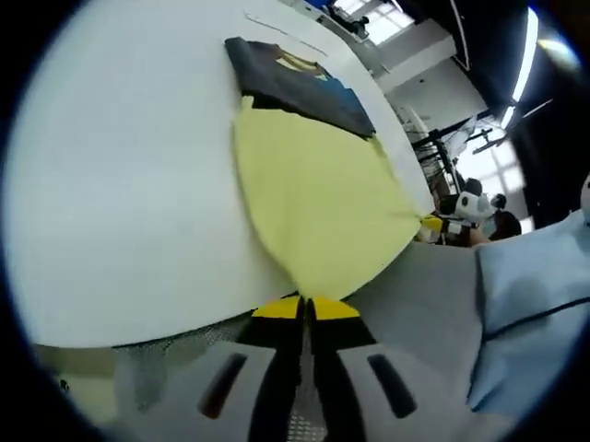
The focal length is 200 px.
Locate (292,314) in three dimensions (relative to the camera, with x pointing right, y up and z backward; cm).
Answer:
(-0.6, -5.1, -9.2)

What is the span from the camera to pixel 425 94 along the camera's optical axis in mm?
3322

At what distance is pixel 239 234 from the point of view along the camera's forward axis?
154 millimetres

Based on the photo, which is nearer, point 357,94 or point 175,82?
point 175,82

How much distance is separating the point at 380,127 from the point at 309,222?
447mm

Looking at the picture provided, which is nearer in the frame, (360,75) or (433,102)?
(360,75)

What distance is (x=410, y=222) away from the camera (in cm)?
33.1

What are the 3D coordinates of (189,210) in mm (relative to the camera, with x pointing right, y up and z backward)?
(-89, 5, -133)

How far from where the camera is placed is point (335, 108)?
1.059ft

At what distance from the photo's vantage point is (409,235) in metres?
0.305

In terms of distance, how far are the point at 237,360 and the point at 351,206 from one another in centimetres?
21.2

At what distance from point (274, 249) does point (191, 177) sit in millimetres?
96

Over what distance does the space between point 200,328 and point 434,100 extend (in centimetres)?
530.4

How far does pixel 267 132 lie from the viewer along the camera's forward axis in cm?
19.8

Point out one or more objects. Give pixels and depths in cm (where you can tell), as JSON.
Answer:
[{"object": "tabletop", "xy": [120, 175]}, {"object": "dark folded shirt", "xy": [295, 83], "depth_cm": 26.7}, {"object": "yellow cloth", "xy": [318, 198], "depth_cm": 20.6}]

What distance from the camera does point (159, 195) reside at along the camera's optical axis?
0.120m

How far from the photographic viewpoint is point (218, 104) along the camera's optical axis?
0.575 feet

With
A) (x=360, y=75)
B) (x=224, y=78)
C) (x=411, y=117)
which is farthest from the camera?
(x=411, y=117)
